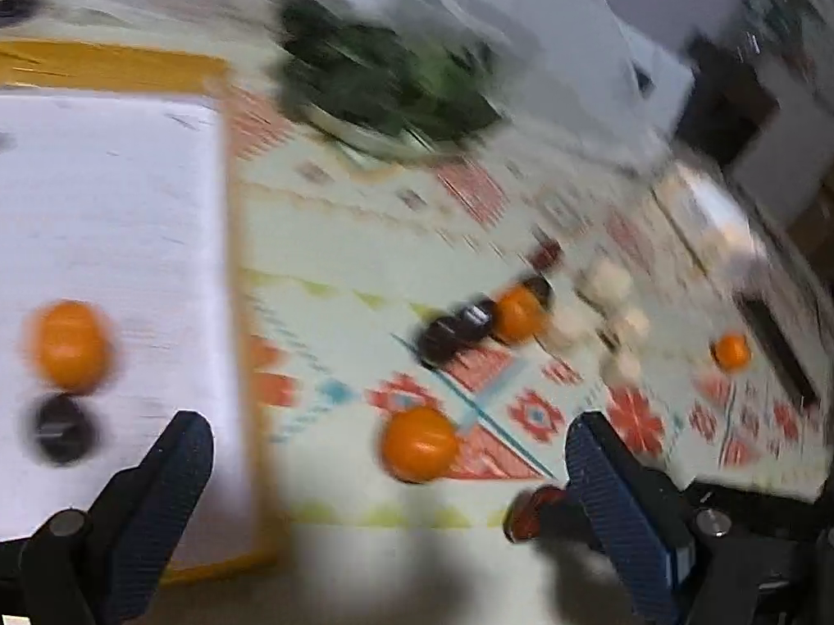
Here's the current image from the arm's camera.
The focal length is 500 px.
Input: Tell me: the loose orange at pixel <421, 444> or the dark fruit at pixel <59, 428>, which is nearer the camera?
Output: The dark fruit sits closer.
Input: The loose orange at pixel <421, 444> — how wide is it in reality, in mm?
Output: I'd say 35 millimetres.
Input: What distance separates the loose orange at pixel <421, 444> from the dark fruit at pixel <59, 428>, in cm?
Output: I get 14 centimetres.
